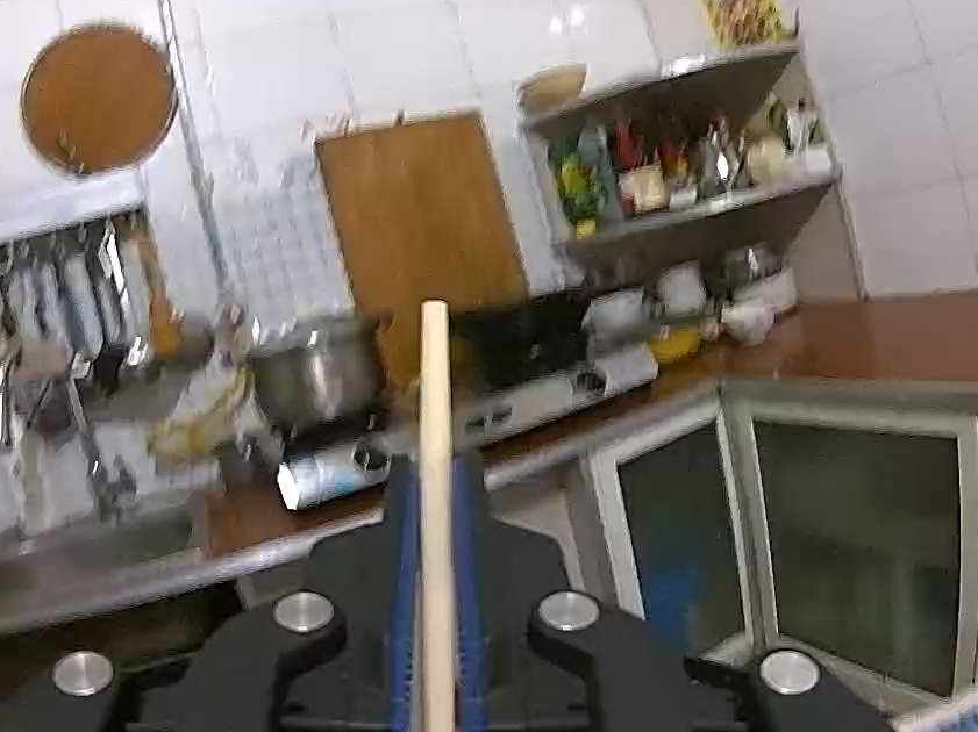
- I need the width of the steel pot at [321, 370]. Report lengths in m.
= 0.23
- Please report the distance between the lens and the steel pot at [321, 370]. Report lengths in m.
= 1.21
- How far are the wooden cutting board at [418, 202] and the gas stove at [347, 465] from each other in m?
= 0.77
- Tell me the distance from the viewpoint to the gas stove. Report lengths in m.
= 1.10
